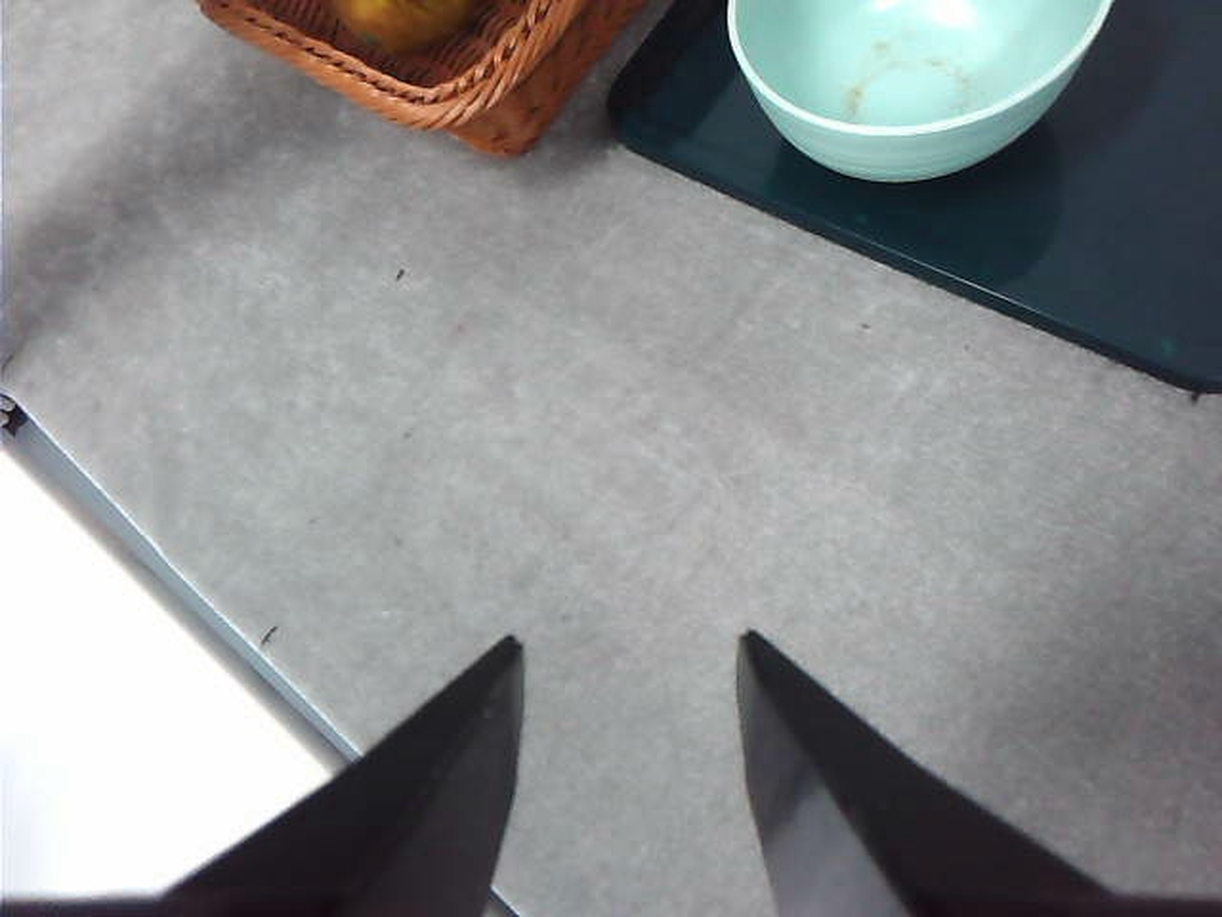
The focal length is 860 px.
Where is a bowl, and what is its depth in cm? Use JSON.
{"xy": [892, 90], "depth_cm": 33.1}
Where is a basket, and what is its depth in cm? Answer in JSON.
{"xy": [499, 81], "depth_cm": 31.5}
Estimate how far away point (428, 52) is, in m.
0.405
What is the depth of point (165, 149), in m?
0.443
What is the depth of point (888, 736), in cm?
25.8
